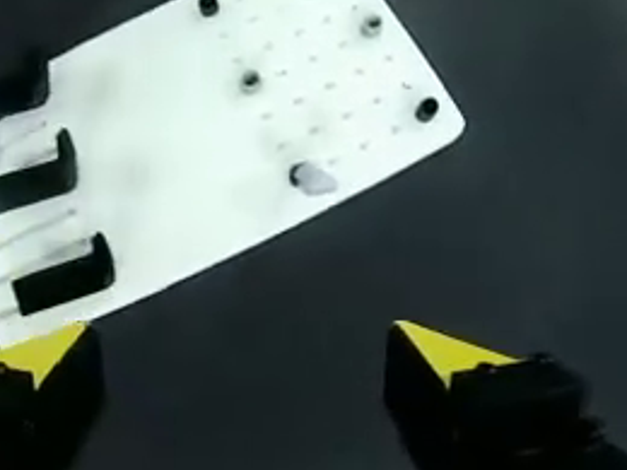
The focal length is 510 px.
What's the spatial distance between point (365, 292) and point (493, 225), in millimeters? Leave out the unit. 81
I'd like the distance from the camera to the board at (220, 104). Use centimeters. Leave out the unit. 27.5
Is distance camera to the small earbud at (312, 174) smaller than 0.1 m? no
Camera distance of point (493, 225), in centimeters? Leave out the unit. 27.6
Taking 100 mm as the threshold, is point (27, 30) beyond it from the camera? yes
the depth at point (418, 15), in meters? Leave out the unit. 0.295
